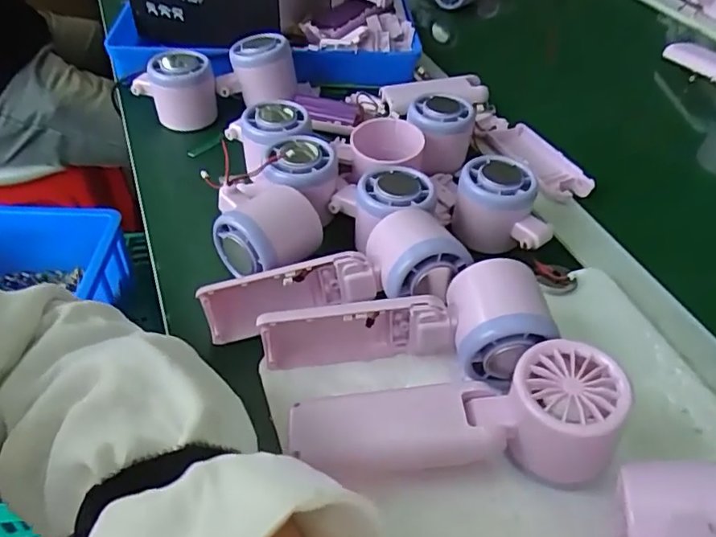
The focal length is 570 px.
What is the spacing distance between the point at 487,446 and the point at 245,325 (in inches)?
6.34

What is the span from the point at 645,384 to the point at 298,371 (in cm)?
20.9

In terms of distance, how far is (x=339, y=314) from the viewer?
313 mm

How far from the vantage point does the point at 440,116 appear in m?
0.458

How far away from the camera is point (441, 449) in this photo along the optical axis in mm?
274

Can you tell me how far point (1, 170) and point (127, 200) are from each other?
18.6 centimetres

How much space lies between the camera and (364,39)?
0.566 m

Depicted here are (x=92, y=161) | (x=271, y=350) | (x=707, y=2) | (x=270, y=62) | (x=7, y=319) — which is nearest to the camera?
(x=7, y=319)

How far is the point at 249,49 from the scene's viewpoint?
51.4 centimetres

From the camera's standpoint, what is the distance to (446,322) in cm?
32.2

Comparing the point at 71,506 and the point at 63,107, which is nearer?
the point at 71,506

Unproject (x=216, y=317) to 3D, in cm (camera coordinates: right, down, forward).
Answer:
(-8.6, 3.0, 34.9)

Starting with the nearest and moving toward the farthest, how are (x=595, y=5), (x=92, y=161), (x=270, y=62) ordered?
1. (x=270, y=62)
2. (x=92, y=161)
3. (x=595, y=5)

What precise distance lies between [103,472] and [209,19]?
0.496 m

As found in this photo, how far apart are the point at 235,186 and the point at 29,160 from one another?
64.7 centimetres

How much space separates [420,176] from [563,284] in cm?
12.4

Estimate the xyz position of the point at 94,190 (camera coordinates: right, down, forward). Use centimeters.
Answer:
(-44.6, -13.1, 96.6)

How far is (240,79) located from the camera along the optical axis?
52.4cm

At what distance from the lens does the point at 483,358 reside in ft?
1.019

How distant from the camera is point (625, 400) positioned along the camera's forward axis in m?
0.264

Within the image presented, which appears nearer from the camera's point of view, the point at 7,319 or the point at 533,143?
the point at 7,319

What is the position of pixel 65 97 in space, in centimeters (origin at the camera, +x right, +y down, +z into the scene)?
(-42.3, -24.8, 82.6)

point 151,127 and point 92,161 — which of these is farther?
point 92,161
